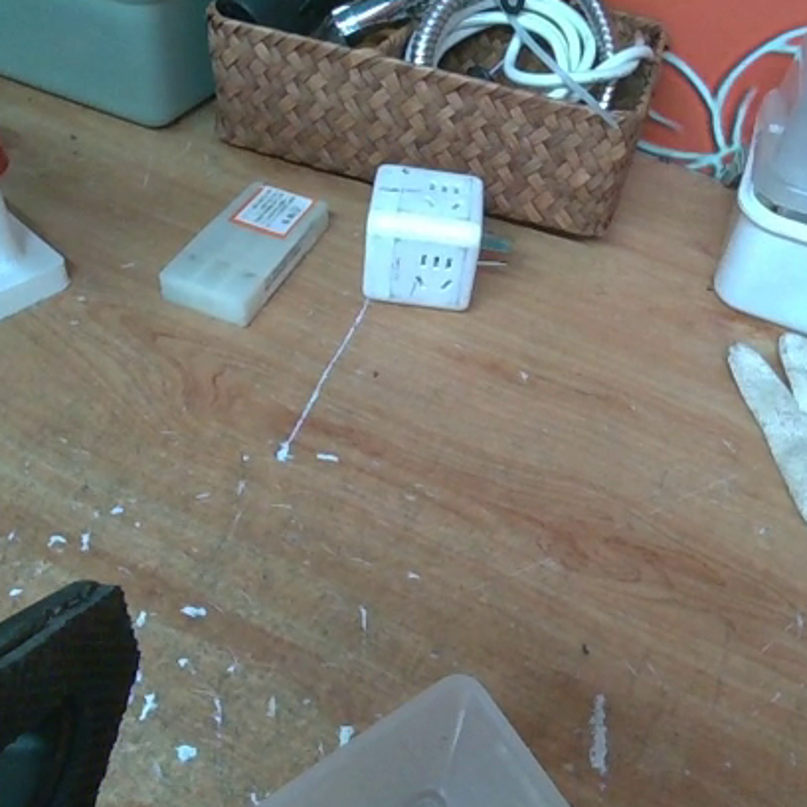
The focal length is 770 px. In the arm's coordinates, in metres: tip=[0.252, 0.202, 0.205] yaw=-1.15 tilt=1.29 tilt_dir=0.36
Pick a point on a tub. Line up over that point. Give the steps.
Tub: pixel (408, 766)
Going straight down, the gripper lands: below the image
Error right in the image ~ -0.001 m
Error up in the image ~ 0.028 m
Image right, in the arm's axes = (cos(yaw), sin(yaw)) = (cos(-1.15), sin(-1.15)) = (0.408, -0.913)
Image up, in the arm's axes = (-sin(yaw), cos(yaw)) = (0.913, 0.408)
Move = error right * image right + error up * image up = -0.001 * (0.408, -0.913) + 0.028 * (0.913, 0.408) = (0.025, 0.012) m
Target = tip + move = (0.252, 0.202) + (0.025, 0.012) = (0.277, 0.214) m
Length of the move = sqrt(0.025**2 + 0.012**2) = 0.028 m
Lined up to begin with (within 0.02 m)? 0.028 >= 0.02, so no
